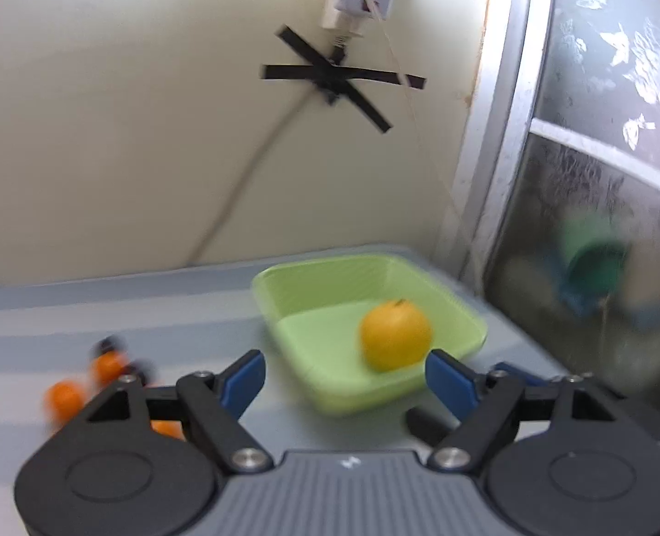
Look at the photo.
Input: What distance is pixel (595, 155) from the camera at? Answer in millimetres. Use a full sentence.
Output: Pixel (595, 155) has a depth from the camera of 345 millimetres.
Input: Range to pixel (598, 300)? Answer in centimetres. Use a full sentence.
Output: In camera coordinates, pixel (598, 300) has a depth of 37.4 centimetres.
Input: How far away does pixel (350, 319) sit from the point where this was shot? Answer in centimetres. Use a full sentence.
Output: Measured from the camera, pixel (350, 319) is 36.5 centimetres away.
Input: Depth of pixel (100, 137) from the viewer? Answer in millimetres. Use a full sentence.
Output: The estimated depth of pixel (100, 137) from the camera is 314 millimetres.
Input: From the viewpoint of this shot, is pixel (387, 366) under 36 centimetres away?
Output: Yes
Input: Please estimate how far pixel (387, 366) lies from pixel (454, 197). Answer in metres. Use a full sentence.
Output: The real-world distance between pixel (387, 366) and pixel (454, 197) is approximately 0.385 metres.
